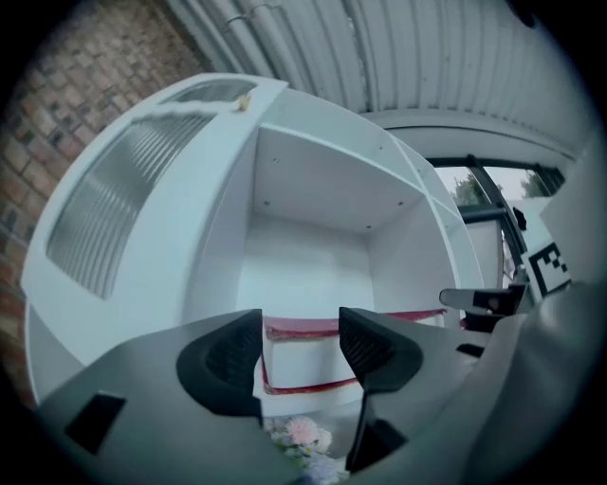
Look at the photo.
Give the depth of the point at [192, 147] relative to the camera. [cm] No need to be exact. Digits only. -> 11
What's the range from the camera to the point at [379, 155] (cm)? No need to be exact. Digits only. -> 48
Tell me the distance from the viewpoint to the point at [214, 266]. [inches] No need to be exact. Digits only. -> 5
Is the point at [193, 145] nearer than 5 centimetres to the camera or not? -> No
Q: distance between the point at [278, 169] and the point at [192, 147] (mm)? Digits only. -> 179
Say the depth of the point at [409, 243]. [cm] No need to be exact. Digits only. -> 33
